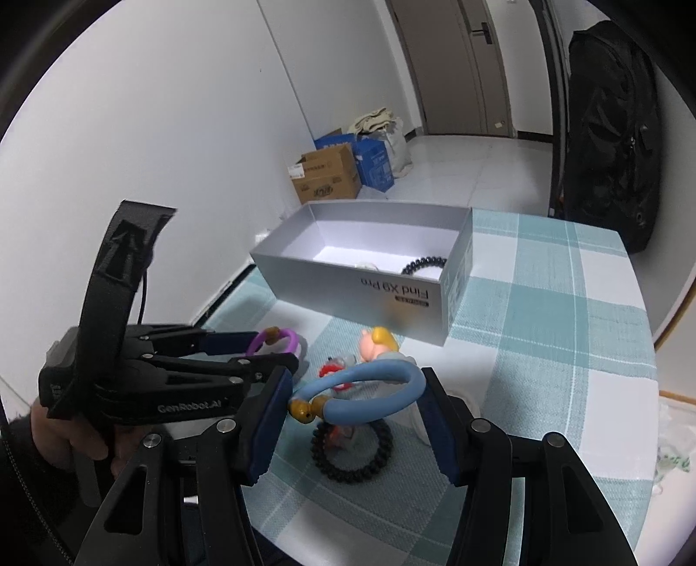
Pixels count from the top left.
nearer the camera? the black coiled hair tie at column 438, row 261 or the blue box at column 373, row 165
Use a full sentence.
Measured from the camera, the closer of the black coiled hair tie at column 438, row 261 and the blue box at column 373, row 165 is the black coiled hair tie.
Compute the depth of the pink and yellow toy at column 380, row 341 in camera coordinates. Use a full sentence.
The distance from the camera to the pink and yellow toy at column 380, row 341 is 17.6 cm.
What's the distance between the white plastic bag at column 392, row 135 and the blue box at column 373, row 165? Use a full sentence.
The white plastic bag at column 392, row 135 and the blue box at column 373, row 165 are 28.3 cm apart.
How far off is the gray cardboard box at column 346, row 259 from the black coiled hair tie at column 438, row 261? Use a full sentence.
The distance separating the black coiled hair tie at column 438, row 261 and the gray cardboard box at column 346, row 259 is roughly 10.1 cm.
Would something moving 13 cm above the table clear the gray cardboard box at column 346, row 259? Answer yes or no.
Yes.
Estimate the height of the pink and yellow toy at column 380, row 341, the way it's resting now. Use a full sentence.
The pink and yellow toy at column 380, row 341 stands 2.5 cm high.
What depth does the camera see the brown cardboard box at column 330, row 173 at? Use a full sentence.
The camera sees the brown cardboard box at column 330, row 173 at a depth of 101.7 cm.
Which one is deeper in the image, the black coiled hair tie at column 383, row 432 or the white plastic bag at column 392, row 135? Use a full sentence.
Ranking the white plastic bag at column 392, row 135 and the black coiled hair tie at column 383, row 432 by depth, the farther comes out as the white plastic bag.
